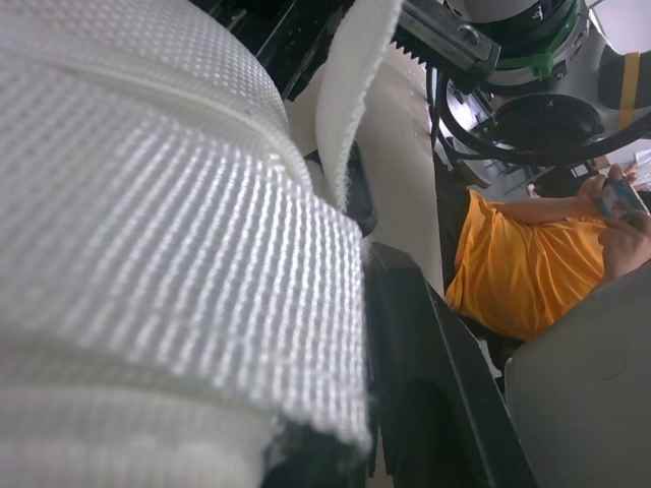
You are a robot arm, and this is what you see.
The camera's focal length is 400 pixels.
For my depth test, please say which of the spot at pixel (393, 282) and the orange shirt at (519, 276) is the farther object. orange shirt at (519, 276)
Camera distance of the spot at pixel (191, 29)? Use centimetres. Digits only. 7
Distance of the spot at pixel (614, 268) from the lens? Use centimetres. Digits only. 84
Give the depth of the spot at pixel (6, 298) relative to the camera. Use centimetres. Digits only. 5
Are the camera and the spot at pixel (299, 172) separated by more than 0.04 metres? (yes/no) yes
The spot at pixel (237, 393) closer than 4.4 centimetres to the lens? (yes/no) no
